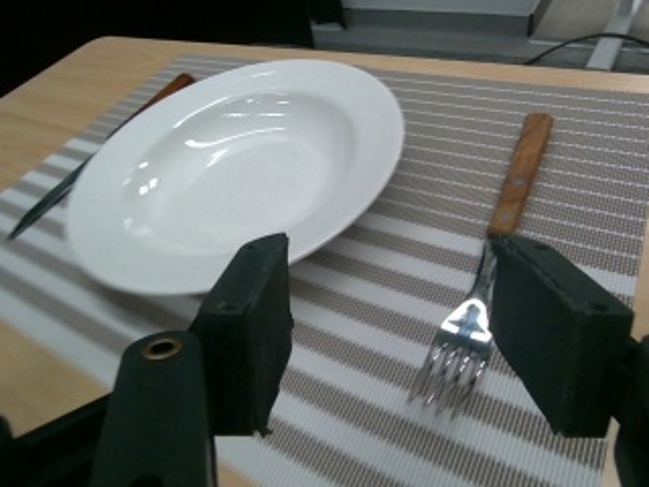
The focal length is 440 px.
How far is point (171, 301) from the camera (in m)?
0.25
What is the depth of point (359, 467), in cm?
17.4
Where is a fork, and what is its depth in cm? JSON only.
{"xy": [455, 366], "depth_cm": 19.3}
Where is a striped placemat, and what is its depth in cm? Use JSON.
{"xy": [380, 285], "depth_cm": 22.8}
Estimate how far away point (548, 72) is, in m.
0.32
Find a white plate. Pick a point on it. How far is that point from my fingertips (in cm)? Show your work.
Where the fingertips would meet: pixel (389, 268), depth ~ 11.2 cm
White plate: pixel (260, 157), depth ~ 31.2 cm
Ahead = object depth - fingertip depth = 31.2 - 11.2 = 20.0 cm
Right of the fingertips ~ -7.5 cm
Down from the fingertips ~ -6.7 cm
Total distance = sqrt(ahead**2 + right**2 + down**2) = sqrt(20.0**2 + (-7.5)**2 + (-6.7)**2) = 22.4 cm
